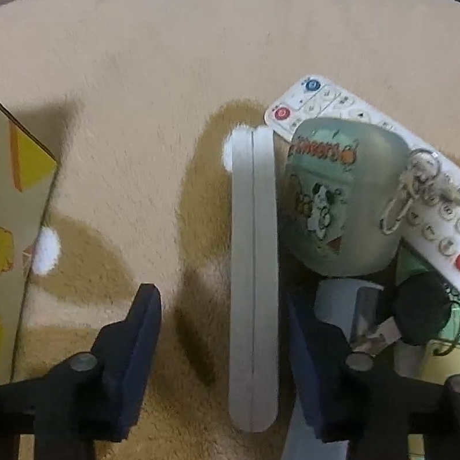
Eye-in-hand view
<question>Estimate, in the real 3D scene, the distance from the white remote seen at (453, 218) to the rug seen at (164, 62). (in cm)</question>
<answer>19.1 cm.</answer>
<question>Along the viewing direction, how far away is the white remote seen at (453, 218), in cm?</question>
<answer>12.2 cm.</answer>
<question>how far between the green pouch seen at (338, 201) and the grey bar seen at (252, 282)
(in cm)</question>
<answer>3.8 cm.</answer>
